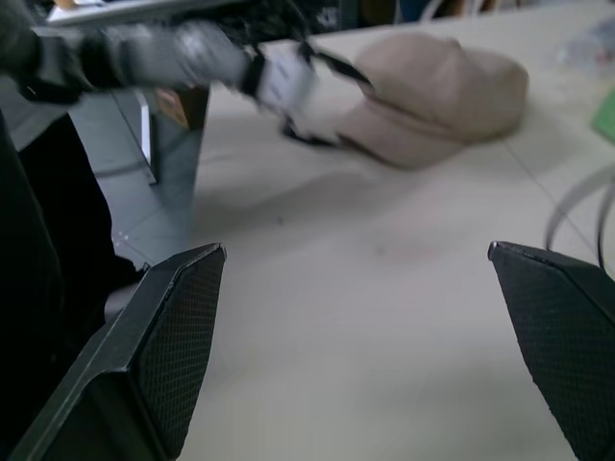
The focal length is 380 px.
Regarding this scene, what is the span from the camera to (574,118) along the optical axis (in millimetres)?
509

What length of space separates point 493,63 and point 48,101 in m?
0.515

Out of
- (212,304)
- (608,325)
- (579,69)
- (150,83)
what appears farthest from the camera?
(579,69)

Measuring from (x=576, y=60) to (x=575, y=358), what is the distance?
2.247 ft

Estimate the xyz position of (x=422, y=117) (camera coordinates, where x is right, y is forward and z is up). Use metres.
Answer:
(0.148, 0.466, 0.139)

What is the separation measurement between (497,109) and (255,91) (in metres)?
0.297

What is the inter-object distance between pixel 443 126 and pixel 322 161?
0.516 ft

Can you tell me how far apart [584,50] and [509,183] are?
0.337 meters

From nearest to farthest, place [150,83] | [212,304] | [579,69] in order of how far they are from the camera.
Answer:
1. [212,304]
2. [150,83]
3. [579,69]

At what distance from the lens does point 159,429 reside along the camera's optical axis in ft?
0.207

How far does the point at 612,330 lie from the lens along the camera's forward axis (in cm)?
6.1

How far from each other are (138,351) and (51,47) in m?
0.439

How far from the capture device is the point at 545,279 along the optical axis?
8.0cm

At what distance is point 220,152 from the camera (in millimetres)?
518

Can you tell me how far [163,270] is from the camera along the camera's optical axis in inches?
3.00

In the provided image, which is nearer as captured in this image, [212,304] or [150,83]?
[212,304]

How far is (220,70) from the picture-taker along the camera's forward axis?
37.0 centimetres

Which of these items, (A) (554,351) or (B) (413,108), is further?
(B) (413,108)

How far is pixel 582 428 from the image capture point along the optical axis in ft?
0.224

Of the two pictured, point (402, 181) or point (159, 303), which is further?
point (402, 181)

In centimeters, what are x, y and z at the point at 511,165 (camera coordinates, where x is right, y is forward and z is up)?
(25.6, 45.9, 7.8)

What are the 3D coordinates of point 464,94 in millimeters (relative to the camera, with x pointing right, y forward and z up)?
(188, 436, 157)

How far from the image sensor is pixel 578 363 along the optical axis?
0.227 ft
